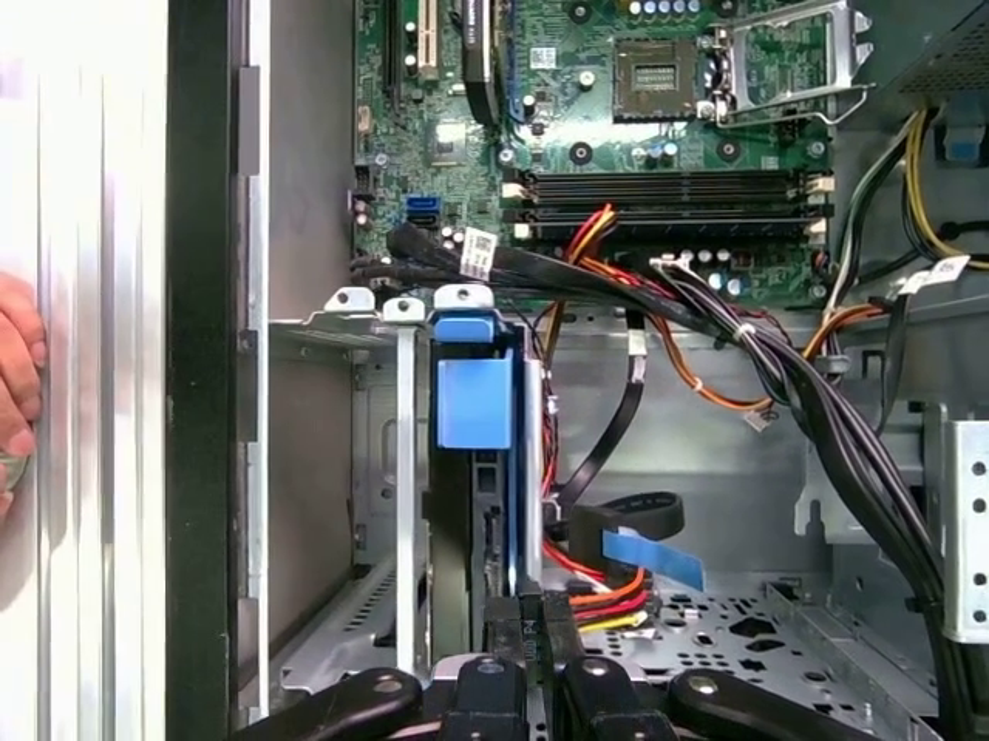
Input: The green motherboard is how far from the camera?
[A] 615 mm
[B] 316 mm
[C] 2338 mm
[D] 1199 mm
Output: B
